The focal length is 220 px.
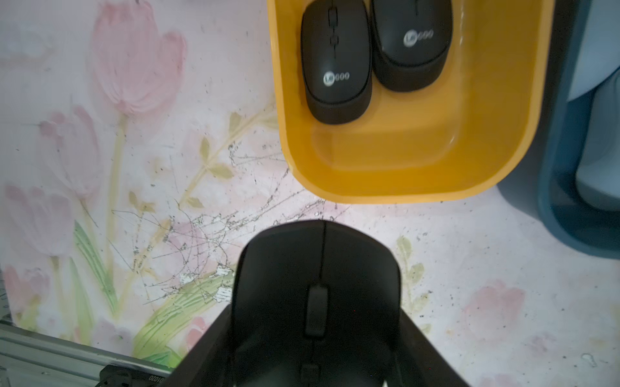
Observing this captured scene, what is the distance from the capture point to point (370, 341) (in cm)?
7.1

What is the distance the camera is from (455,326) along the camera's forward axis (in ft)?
0.768

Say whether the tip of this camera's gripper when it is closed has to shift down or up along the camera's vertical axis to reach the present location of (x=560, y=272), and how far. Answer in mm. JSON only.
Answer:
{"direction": "down", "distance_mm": 23}

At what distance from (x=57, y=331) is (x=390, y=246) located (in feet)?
1.612

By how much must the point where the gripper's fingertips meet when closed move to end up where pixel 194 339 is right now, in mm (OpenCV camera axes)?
(-150, 134, 194)

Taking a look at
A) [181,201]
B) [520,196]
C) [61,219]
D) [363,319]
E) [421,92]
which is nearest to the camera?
[363,319]

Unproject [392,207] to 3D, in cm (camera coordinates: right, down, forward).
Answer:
(8.8, 1.5, 22.2)

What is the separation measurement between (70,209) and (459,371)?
504 mm

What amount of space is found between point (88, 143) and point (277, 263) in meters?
0.319

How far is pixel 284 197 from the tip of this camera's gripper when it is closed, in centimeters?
14.9

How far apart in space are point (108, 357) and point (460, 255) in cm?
48.8

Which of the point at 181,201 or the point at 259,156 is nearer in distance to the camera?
the point at 259,156

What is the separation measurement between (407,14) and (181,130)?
0.234 meters

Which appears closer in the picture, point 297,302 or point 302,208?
point 297,302

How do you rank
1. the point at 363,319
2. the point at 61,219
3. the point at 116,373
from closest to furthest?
the point at 363,319
the point at 61,219
the point at 116,373

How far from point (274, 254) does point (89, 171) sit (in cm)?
32.0

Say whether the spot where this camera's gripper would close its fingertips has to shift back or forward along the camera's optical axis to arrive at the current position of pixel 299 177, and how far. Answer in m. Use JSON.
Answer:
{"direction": "forward", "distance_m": 0.065}

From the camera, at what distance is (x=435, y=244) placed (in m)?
0.222

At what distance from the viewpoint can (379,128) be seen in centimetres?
20.7

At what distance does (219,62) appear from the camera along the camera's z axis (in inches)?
8.60

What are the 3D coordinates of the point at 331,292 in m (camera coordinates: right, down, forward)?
(0.008, 0.030, 0.069)

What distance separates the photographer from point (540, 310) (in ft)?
0.718

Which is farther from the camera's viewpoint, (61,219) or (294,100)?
(61,219)

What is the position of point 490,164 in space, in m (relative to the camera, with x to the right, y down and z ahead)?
(0.135, -0.019, 0.159)

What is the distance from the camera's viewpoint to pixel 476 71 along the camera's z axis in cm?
18.0

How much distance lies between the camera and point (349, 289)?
0.070 m

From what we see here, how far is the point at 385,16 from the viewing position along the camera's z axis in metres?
0.169
